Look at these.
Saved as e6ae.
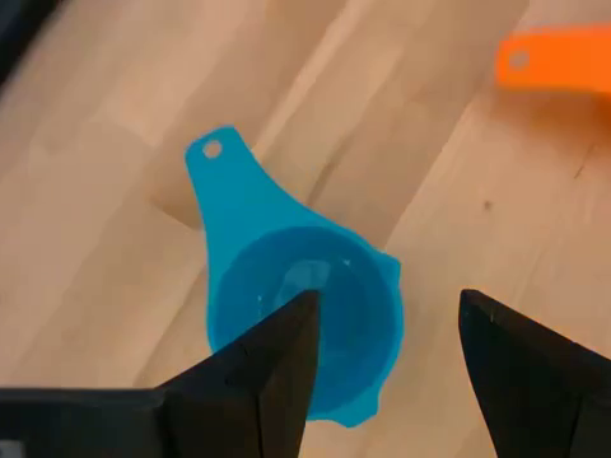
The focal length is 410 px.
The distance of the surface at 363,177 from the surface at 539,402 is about 172 millimeters.
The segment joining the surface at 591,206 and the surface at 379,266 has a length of 136 millimeters.
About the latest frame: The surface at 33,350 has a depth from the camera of 233 millimeters.
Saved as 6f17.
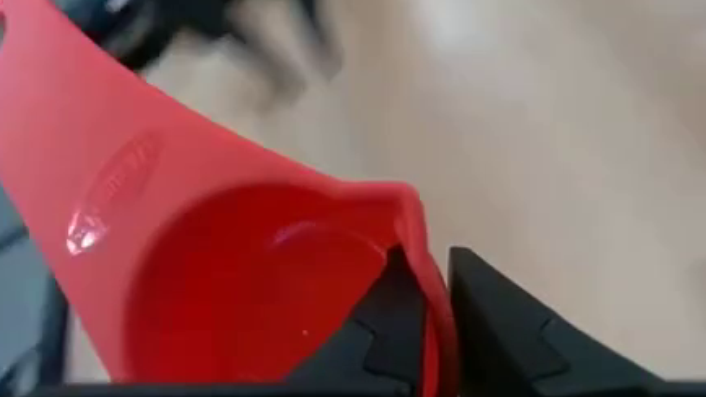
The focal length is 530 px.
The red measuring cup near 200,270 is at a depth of 115 millimeters.
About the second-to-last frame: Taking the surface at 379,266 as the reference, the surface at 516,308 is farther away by 42 millimeters.
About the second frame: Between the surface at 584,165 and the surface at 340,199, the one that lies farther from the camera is the surface at 584,165.
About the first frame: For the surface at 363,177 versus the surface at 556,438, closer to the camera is the surface at 556,438.
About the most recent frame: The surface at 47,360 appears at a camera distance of 458 millimeters.
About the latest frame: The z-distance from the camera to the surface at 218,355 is 118 millimeters.
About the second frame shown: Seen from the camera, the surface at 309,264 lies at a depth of 116 millimeters.
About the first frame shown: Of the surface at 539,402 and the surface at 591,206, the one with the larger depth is the surface at 591,206.
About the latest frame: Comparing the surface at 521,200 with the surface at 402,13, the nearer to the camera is the surface at 521,200.
